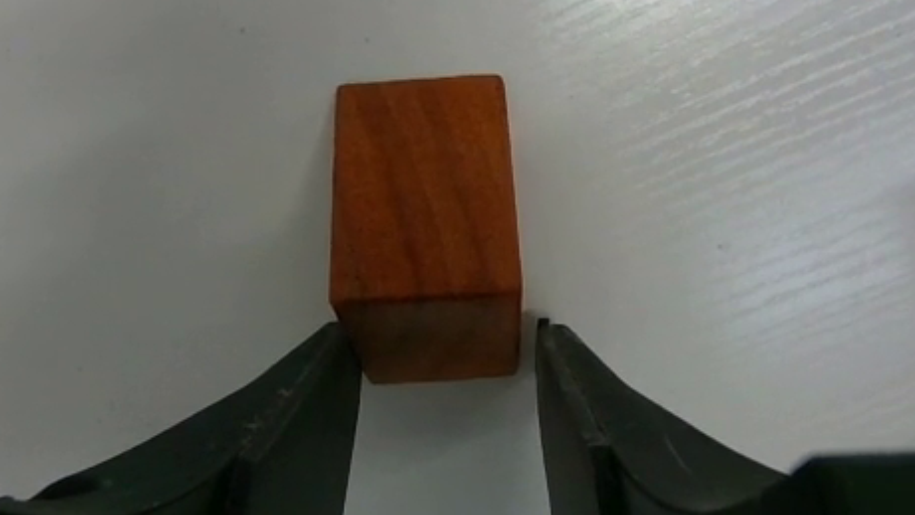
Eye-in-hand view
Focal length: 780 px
Check whether the reddish-orange block at (424, 239) sits less than 2.4 inches away from the jaw tips.
yes
